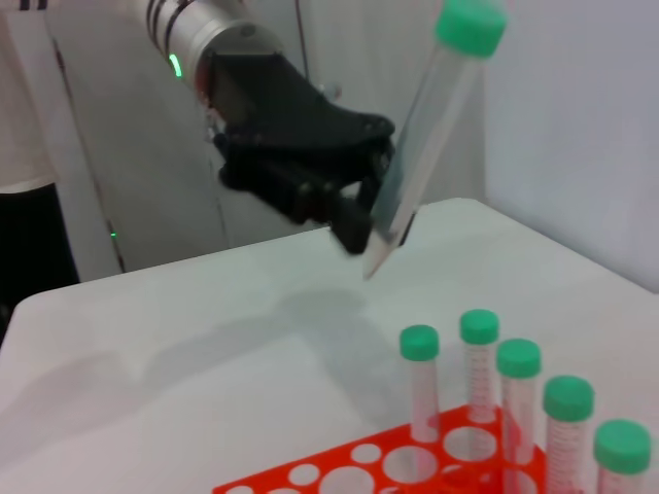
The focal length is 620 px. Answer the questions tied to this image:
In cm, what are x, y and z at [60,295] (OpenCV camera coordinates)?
(-33.4, 5.7, 76.1)

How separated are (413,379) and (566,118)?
0.461m

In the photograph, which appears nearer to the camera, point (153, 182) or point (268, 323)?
point (268, 323)

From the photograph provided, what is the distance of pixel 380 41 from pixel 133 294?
0.873 m

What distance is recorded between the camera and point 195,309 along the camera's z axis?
0.694 meters

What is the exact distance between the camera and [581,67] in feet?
2.172

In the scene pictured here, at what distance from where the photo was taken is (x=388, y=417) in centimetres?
49.3

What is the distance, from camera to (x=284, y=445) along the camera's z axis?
475 millimetres

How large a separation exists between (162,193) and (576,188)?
169.3 centimetres

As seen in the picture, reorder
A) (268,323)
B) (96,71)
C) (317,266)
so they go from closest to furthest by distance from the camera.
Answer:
1. (268,323)
2. (317,266)
3. (96,71)

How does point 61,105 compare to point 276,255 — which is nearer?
point 276,255

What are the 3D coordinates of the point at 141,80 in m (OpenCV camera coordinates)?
(-0.621, -0.536, 2.003)

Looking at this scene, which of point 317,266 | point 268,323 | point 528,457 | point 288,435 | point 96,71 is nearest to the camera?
point 528,457

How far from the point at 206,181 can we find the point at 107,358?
1.605 m

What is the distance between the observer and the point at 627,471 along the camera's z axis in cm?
25.7

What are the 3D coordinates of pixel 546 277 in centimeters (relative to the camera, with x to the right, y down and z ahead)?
(22.7, 3.1, 67.9)

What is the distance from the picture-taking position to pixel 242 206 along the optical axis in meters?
2.226

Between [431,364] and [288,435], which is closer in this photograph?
[431,364]

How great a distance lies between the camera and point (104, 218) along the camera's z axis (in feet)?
7.104

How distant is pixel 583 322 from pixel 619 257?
0.123 meters

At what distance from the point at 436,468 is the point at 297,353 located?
0.248 meters

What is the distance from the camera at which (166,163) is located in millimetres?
2123

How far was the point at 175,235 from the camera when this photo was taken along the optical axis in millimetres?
2230
